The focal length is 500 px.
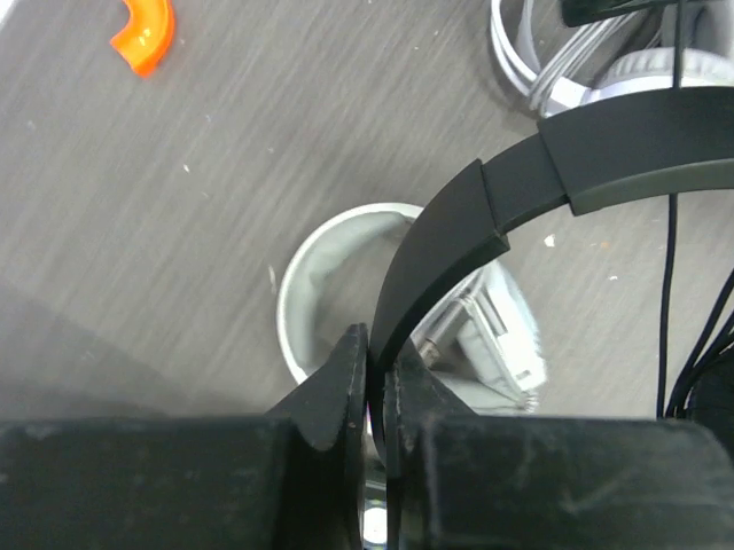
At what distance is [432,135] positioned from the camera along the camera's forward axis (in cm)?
42.9

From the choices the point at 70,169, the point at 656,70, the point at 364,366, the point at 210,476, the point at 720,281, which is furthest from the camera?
the point at 70,169

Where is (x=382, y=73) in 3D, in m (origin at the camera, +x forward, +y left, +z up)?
(0.431, -0.014, 0.175)

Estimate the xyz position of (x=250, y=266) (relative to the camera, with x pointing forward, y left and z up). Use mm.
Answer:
(437, 101, 7)

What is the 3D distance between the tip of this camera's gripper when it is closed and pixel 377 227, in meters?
0.251

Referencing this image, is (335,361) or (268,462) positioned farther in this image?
(335,361)

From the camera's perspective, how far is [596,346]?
16.55 inches

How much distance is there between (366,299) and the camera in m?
0.431

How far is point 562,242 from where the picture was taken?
1.386 ft

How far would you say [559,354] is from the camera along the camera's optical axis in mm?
422

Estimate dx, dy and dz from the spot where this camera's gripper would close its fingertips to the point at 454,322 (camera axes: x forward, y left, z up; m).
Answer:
(0.173, -0.055, -0.012)

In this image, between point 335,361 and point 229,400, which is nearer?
point 335,361

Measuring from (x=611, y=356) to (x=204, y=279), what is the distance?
36.1 centimetres

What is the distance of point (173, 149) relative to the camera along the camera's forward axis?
0.441m

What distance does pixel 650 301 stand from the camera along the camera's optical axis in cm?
41.8

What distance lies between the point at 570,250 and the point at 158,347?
0.370m

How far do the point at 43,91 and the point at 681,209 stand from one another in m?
0.571

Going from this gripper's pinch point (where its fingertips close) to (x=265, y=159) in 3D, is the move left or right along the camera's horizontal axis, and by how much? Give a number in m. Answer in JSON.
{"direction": "left", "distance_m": 0.091}

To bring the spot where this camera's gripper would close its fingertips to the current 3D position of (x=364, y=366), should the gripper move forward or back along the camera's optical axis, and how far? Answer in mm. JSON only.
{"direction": "back", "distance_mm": 40}

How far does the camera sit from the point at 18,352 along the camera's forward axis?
448mm

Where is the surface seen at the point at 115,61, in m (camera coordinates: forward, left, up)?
(0.444, 0.223, 0.190)

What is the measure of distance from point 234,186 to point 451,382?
251 millimetres

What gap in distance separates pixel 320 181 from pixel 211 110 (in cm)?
11.5

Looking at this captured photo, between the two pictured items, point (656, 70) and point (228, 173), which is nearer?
point (656, 70)

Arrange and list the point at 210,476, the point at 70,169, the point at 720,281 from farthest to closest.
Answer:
the point at 70,169 → the point at 720,281 → the point at 210,476

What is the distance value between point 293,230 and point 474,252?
0.358 metres

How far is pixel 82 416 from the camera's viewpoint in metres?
0.444
